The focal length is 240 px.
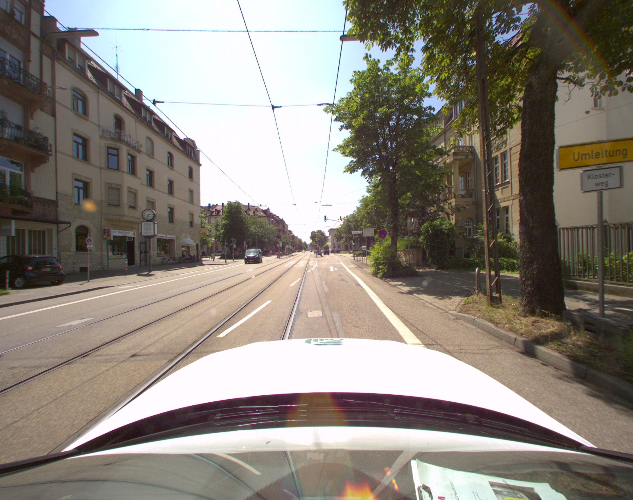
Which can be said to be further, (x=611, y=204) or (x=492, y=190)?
(x=611, y=204)

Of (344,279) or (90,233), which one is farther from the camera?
(90,233)

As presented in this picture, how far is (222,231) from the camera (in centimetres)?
5599

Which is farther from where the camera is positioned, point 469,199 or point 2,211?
point 469,199

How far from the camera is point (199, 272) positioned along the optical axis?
21008 millimetres

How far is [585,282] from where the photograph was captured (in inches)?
287

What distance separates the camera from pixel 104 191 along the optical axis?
788 inches

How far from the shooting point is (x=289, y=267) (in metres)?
21.8

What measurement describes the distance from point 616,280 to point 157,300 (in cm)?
1367

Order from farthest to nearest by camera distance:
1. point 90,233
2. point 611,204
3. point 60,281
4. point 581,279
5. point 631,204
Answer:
point 90,233 > point 611,204 > point 631,204 > point 60,281 > point 581,279

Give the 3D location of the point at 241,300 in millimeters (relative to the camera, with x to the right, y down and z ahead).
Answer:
(-2469, 1580, 7352)

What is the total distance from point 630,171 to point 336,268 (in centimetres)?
2019

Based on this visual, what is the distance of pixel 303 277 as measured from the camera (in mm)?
13689

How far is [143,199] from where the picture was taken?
24888mm

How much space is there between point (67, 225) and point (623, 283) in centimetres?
2883

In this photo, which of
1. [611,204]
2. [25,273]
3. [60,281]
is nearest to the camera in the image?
[25,273]

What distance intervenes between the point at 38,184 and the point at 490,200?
2456 centimetres

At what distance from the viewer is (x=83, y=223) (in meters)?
18.3

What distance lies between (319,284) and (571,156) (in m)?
8.56

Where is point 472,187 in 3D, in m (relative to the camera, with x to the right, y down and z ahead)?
(13.51, -5.42, 21.15)

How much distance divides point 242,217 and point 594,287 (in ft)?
190

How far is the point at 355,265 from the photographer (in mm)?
24731

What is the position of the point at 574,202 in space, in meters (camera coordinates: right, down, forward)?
(17.26, -3.10, 16.10)
